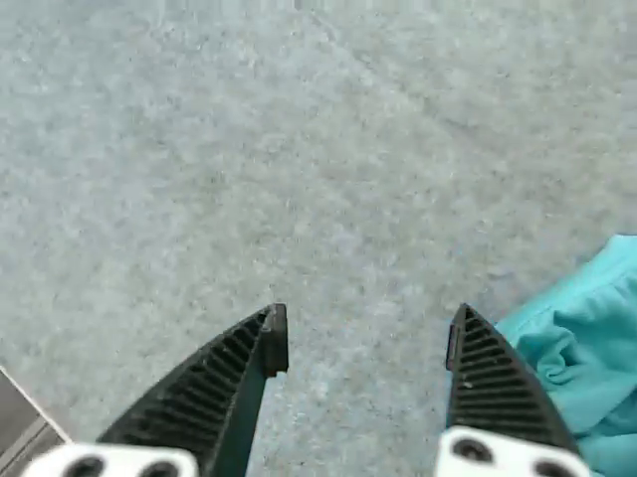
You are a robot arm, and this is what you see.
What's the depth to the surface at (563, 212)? Around 10.9 inches.
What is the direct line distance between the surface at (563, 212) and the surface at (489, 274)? Around 2.4 inches.
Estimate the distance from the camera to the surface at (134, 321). Around 11.2 inches.
